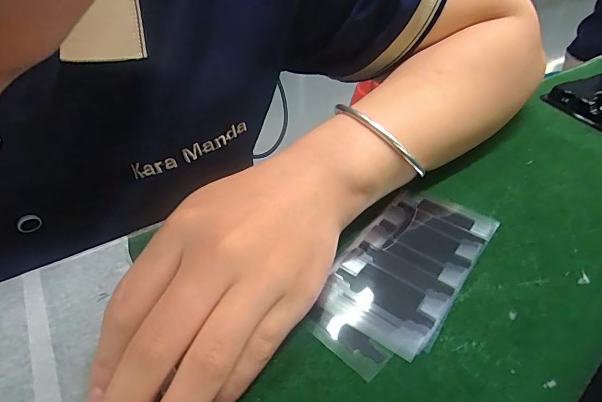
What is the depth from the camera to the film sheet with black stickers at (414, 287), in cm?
19.5
